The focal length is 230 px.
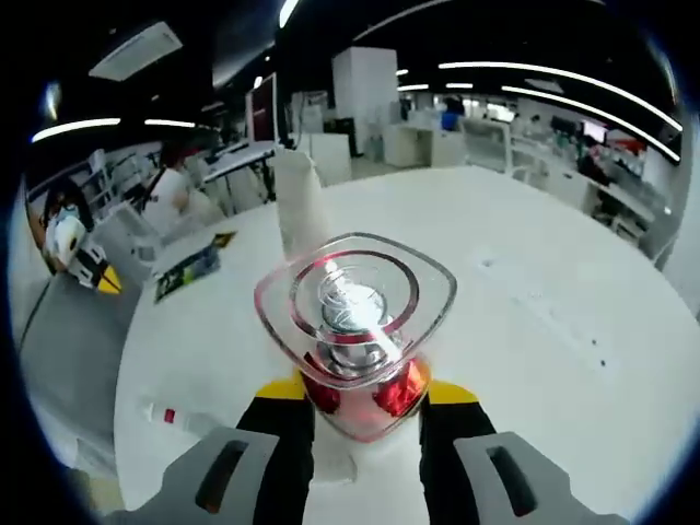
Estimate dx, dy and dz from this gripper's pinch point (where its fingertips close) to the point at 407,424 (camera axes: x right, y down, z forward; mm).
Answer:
(24, 69, 31)

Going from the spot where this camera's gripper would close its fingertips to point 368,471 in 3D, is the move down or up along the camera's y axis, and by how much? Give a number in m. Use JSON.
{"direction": "down", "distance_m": 0.096}

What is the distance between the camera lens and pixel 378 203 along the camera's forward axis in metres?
0.496

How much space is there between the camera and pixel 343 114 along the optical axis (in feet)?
11.630

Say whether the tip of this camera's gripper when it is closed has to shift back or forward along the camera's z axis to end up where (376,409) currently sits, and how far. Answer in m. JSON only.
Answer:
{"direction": "back", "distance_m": 0.059}

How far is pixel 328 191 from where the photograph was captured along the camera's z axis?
0.589 m

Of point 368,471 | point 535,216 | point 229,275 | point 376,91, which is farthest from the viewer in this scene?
point 376,91

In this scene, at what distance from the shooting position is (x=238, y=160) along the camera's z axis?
54.8 centimetres

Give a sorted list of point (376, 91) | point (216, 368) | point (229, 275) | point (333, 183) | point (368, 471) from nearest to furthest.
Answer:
point (368, 471) < point (216, 368) < point (229, 275) < point (333, 183) < point (376, 91)

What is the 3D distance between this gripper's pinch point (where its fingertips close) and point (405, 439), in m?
0.083

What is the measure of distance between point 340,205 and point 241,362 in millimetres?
394

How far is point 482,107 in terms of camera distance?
3.033 metres

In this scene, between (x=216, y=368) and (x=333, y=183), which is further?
(x=333, y=183)

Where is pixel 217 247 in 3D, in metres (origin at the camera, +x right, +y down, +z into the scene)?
(-0.301, -0.053, 0.405)

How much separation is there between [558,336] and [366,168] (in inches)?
142.92

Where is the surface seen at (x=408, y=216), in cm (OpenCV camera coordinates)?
(8.8, -11.4, 44.3)

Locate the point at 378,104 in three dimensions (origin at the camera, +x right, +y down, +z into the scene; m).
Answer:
(0.264, -3.015, 3.321)

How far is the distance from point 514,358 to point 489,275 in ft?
0.444

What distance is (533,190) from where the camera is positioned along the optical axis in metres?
0.602

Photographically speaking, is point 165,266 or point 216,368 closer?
point 216,368

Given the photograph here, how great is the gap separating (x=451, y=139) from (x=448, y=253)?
248.1 centimetres

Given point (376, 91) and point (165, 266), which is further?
point (376, 91)

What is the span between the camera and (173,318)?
25.7cm

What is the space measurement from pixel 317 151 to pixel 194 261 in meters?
1.784

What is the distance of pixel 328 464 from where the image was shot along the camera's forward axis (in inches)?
5.30

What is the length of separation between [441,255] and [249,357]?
11.49 inches

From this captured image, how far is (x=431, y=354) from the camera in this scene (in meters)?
0.210
